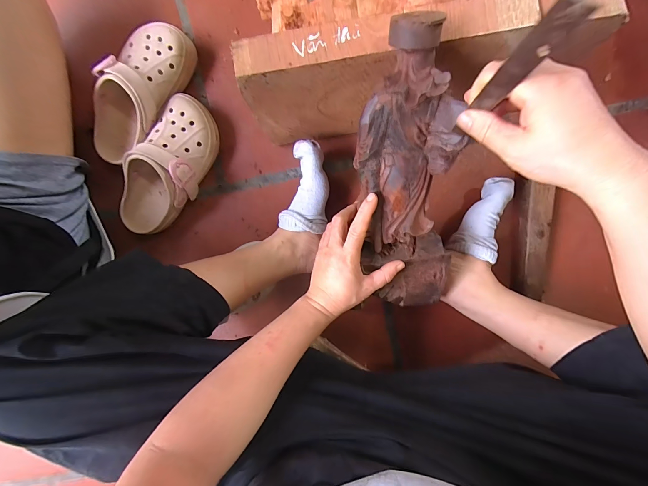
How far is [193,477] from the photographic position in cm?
24.5

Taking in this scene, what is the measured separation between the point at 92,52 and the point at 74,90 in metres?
0.080

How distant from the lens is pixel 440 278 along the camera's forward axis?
433mm

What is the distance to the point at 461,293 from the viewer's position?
46.7cm

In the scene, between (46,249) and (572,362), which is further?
(46,249)

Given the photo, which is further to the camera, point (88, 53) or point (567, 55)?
point (88, 53)

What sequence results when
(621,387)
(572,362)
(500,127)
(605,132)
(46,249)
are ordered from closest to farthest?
1. (605,132)
2. (500,127)
3. (621,387)
4. (572,362)
5. (46,249)

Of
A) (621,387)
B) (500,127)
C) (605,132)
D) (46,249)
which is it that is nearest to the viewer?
(605,132)

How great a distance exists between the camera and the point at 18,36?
423mm

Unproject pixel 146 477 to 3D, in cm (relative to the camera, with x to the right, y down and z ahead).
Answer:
(-13.9, 18.3, 23.5)

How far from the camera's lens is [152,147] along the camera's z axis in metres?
0.476

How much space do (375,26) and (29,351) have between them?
0.459 m

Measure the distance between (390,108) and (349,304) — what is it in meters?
0.228

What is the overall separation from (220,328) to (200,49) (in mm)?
497

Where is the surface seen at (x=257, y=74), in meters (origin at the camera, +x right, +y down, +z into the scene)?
(-0.070, -0.176, 0.314)

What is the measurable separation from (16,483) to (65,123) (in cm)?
74.2

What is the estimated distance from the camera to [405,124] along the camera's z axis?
310mm

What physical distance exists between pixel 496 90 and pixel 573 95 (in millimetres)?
50

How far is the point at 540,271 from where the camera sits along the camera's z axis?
52.1cm

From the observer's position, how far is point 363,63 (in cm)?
32.1

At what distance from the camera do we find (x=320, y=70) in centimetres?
32.2

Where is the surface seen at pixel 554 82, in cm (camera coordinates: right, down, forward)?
(16.0, -11.2, 20.9)

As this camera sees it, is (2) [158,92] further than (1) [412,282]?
Yes
